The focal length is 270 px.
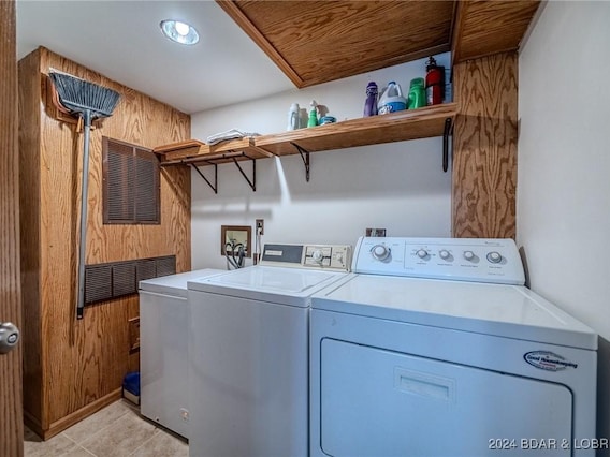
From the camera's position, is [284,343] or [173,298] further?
[173,298]

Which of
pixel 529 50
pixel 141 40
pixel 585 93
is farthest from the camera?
pixel 141 40

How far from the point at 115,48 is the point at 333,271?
179cm

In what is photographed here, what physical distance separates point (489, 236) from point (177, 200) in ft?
7.39

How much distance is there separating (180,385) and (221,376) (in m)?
0.60

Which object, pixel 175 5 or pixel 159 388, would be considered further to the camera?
pixel 159 388

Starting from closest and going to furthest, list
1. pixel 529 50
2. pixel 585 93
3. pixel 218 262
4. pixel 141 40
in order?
pixel 585 93 → pixel 529 50 → pixel 141 40 → pixel 218 262

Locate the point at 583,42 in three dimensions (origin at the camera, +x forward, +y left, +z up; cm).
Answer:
(79, -78, 52)

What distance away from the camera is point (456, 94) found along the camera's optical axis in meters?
1.40

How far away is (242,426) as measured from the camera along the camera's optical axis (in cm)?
114

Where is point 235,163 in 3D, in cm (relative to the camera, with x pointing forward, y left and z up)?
(213, 54, 51)

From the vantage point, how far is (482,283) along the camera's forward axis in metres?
1.21

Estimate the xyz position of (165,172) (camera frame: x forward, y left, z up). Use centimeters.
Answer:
(226, 116, 47)

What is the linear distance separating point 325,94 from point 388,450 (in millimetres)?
1897

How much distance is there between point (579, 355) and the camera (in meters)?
0.68

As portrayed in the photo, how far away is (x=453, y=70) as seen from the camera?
1425 millimetres

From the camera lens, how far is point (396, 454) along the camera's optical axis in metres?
0.86

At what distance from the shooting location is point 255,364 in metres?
1.09

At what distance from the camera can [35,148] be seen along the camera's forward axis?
155 cm

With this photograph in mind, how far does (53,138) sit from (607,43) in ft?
7.89

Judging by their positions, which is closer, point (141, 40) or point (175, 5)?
point (175, 5)

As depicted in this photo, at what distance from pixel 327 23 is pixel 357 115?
56 cm

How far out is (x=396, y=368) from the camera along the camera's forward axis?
85 centimetres
